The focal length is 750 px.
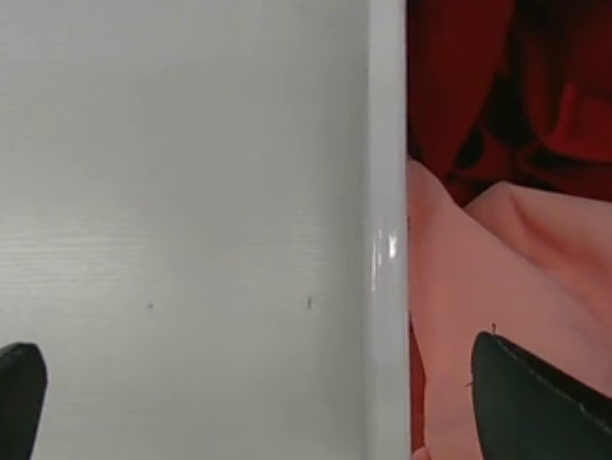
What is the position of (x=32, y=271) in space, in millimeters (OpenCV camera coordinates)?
(-156, 24, 418)

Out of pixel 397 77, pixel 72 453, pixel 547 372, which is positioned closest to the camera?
pixel 547 372

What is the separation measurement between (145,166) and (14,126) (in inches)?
3.19

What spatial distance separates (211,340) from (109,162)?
11.8cm

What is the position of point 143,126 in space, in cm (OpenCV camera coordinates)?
(-9.4, -6.0, 43.0)

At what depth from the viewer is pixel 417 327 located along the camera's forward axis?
0.893 ft

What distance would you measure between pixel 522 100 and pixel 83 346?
269 mm

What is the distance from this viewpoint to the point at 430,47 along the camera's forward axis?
0.935 ft

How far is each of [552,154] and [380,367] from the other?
0.110 metres

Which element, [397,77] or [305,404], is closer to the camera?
[397,77]

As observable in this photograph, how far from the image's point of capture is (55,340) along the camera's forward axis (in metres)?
0.414

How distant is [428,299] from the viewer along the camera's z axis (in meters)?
0.276

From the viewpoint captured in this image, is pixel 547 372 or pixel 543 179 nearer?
pixel 547 372

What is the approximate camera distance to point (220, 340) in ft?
1.364

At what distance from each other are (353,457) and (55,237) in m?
0.210

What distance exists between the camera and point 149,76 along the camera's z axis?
434mm

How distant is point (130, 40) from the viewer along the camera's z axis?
1.433 feet

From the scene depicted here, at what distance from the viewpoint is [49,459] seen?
40.6cm

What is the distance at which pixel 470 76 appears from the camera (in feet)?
0.943

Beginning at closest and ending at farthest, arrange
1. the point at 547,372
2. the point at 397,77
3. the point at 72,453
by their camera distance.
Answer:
the point at 547,372, the point at 397,77, the point at 72,453

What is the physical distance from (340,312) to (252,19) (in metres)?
0.179

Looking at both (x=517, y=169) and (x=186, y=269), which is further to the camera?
(x=186, y=269)

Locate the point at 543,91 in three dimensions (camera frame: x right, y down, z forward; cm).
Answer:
(9.0, -5.2, 28.6)
